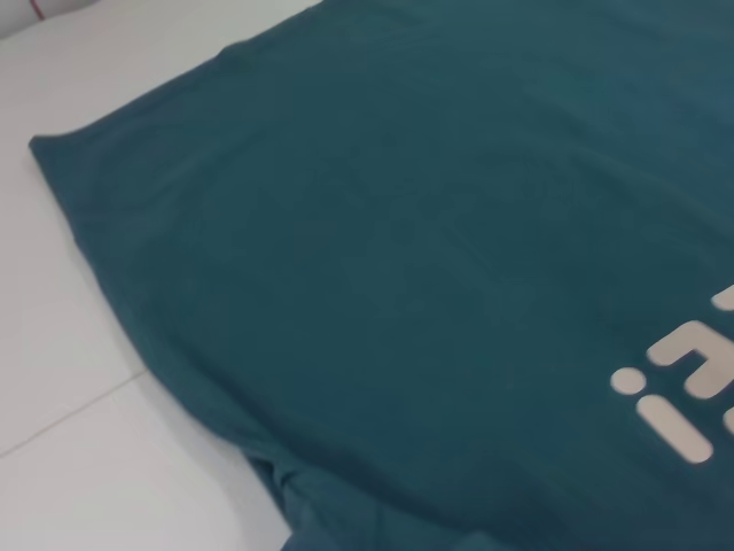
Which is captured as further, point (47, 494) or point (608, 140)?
point (608, 140)

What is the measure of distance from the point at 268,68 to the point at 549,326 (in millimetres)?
355

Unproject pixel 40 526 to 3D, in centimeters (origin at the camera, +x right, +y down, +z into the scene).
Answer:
(-15.3, 11.8, 33.8)

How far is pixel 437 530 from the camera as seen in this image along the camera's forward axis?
0.280m

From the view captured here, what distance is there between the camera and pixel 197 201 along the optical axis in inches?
18.87

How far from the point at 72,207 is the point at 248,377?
0.767 feet

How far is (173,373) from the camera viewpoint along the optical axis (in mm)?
380

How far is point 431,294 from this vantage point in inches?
14.55

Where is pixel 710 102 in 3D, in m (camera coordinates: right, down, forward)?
(0.206, -0.104, 0.414)

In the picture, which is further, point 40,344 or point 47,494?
point 40,344

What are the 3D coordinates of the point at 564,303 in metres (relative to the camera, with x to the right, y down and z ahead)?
(0.100, 0.012, 0.342)

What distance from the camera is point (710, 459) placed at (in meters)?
0.272

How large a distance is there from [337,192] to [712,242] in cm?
21.7

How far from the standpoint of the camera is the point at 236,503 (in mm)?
318

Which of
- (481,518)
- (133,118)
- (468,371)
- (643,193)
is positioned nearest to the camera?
(481,518)

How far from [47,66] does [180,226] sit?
14.00 inches

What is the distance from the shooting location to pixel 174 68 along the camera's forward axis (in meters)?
0.630

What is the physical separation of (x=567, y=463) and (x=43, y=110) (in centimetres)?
55.9

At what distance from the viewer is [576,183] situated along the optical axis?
0.397 meters

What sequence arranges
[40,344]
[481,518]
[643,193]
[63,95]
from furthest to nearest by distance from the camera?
[63,95], [40,344], [643,193], [481,518]

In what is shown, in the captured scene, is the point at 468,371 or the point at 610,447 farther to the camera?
the point at 468,371

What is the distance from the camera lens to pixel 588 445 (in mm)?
289

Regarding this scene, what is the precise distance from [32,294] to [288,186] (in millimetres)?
181
